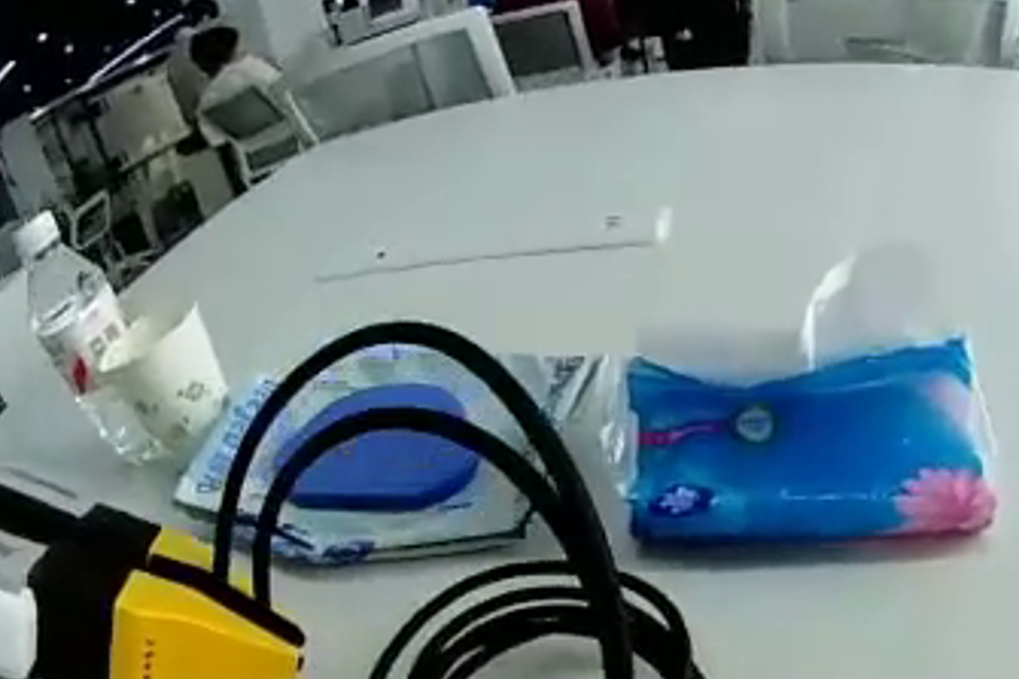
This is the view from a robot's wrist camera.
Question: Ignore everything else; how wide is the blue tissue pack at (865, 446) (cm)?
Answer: 6.0 centimeters

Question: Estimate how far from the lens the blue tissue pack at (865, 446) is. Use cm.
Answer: 21.9 centimeters

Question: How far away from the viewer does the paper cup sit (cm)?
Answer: 30.4 centimeters

